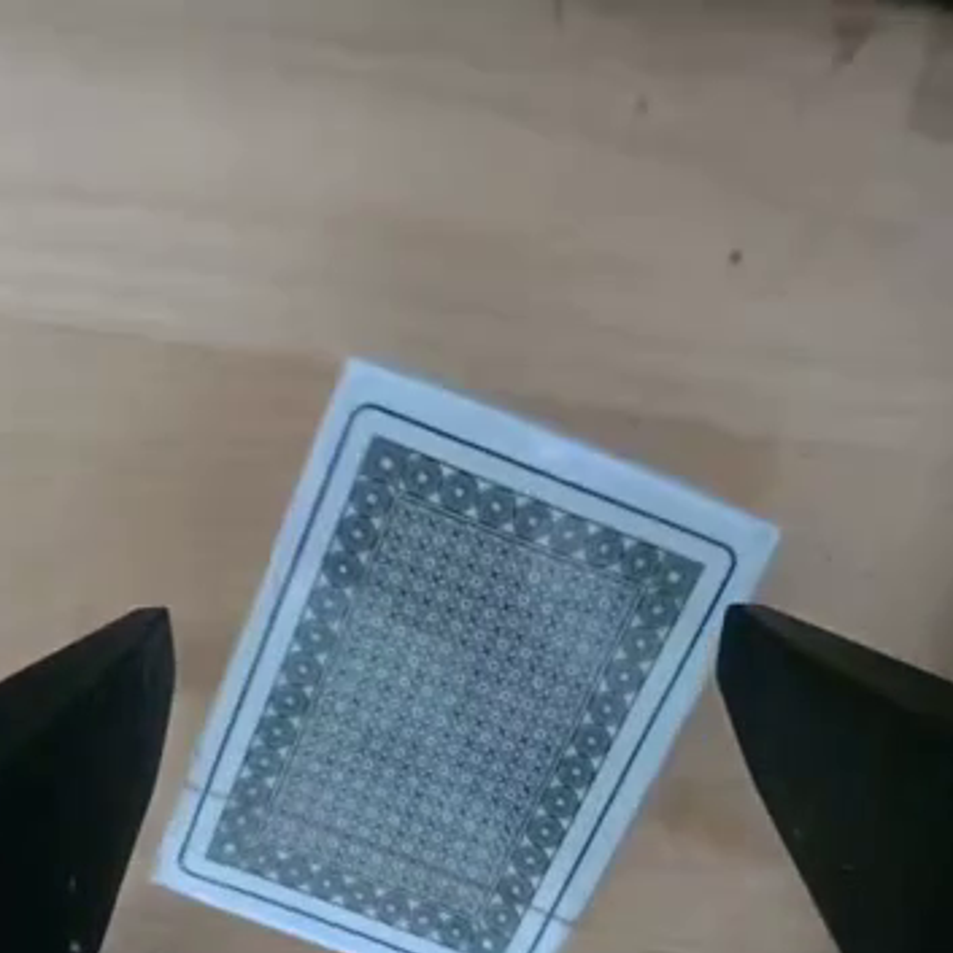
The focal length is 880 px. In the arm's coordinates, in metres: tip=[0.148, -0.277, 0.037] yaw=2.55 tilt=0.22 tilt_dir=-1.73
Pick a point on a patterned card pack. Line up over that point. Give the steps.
Patterned card pack: at (471, 673)
Going straight down, the gripper lands at: (445, 590)
Gap right in the image ≈ 0.004 m
Gap up in the image ≈ -0.013 m
Image right, in the arm's axes = (cos(yaw), sin(yaw)) = (cos(2.55), sin(2.55)) = (-0.830, 0.558)
Image up, in the arm's axes = (-sin(yaw), cos(yaw)) = (-0.558, -0.830)
Move = gap right × image right + gap up × image up = 0.004 × (-0.830, 0.558) + (-0.013) × (-0.558, -0.830) = (0.004, 0.013) m
New position = tip + move = (0.148, -0.277) + (0.004, 0.013) = (0.152, -0.264) m
Length of the move = √(0.004² + 0.013²) = 0.014 m
Already lined up (within 0.02 m)? 0.014 < 0.02, so yes
